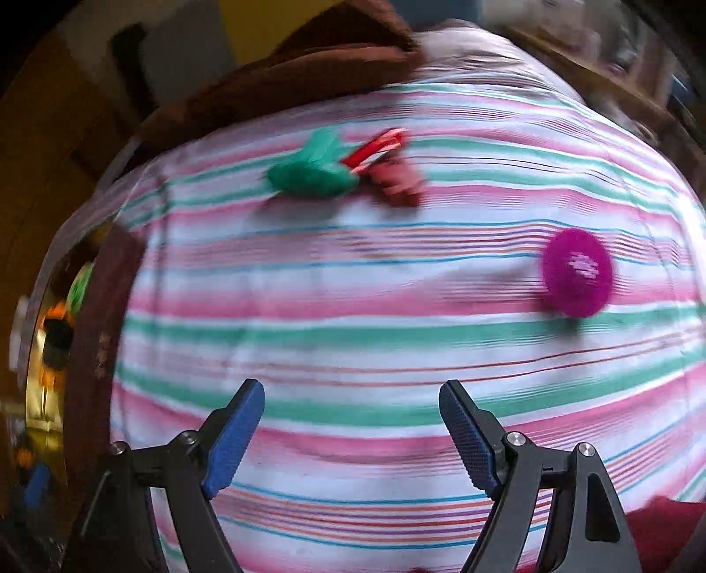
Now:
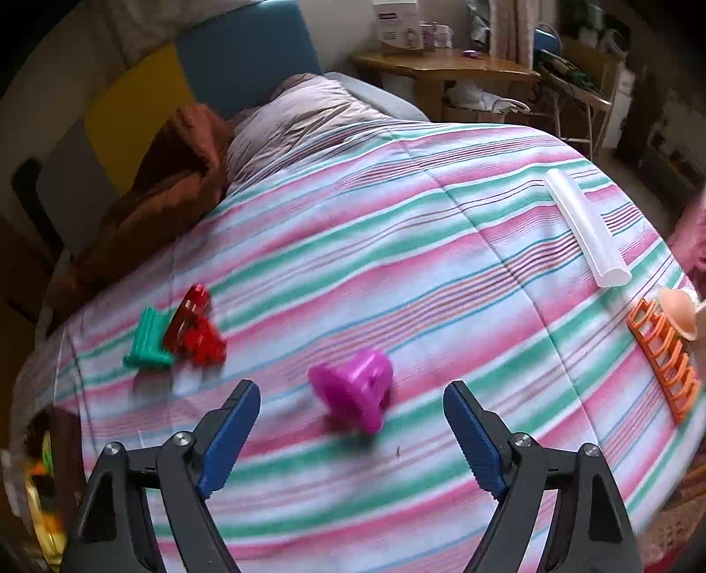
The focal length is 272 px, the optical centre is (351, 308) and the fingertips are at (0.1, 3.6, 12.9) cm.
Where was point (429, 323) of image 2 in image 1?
[612, 251]
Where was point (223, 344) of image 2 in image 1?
[424, 189]
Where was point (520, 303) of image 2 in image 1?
[661, 274]
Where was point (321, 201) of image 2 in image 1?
[518, 121]
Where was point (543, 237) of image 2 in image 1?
[674, 239]
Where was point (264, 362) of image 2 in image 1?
[473, 222]
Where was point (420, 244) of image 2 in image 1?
[601, 193]
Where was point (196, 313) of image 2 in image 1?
[394, 151]
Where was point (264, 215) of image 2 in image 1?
[461, 108]
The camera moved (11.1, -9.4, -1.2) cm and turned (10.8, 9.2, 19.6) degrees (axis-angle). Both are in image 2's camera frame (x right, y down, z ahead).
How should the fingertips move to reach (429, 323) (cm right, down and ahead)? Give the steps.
In image 1: (612, 251)
Lens distortion: too large to triangulate
Depth by eye ≈ 20.0 cm
Right of the camera ≈ 5.9 cm
Down from the camera ≈ 1.1 cm
Offset = (right, down, depth) - fingertips = (5.9, 1.1, 20.0) - (0.1, 3.6, 12.9) = (5.8, -2.5, 7.1) cm
Is that point where the fingertips would close? no
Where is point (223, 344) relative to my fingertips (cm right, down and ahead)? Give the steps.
In image 1: (424, 189)
Lens distortion: too large to triangulate
Depth by eye ≈ 22.0 cm
Right of the camera ≈ -11.3 cm
Down from the camera ≈ 3.2 cm
Offset = (right, down, depth) - fingertips = (-11.3, 3.2, 22.0) - (0.1, 3.6, 12.9) = (-11.4, -0.4, 9.1) cm
Is that point where the fingertips would close? no
